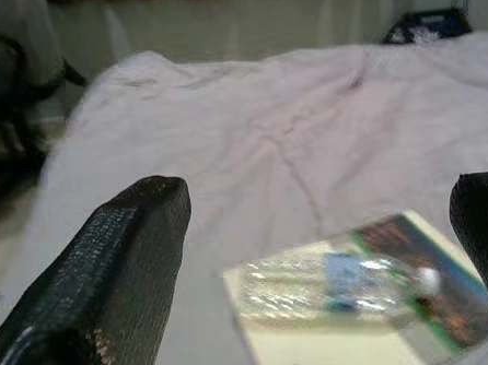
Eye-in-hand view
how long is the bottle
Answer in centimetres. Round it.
Approximately 22 cm
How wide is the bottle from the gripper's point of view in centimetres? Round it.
Approximately 7 cm
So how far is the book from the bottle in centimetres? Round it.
Approximately 6 cm
